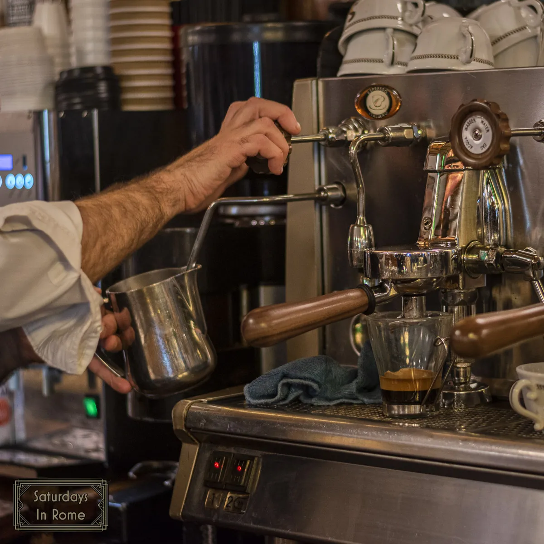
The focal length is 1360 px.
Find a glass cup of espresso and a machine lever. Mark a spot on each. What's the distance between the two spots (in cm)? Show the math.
Glass cup of espresso: pixel (410, 361), depth ≈ 112.5 cm
Machine lever: pixel (301, 316), depth ≈ 107.5 cm
Gap in the image plane ≈ 9.9 cm
Depth gap = 112.5 − 107.5 = 5.0 cm
Distance = √(gap in the image plane² + depth gap²) = √(9.9² + 5.0²) = 11.1 cm
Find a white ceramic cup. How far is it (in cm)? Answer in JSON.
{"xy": [452, 46], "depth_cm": 121.7}
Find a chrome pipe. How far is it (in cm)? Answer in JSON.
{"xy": [316, 196], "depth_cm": 129.5}
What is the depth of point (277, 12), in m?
1.560
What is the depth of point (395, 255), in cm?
111.6
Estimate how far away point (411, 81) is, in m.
1.248
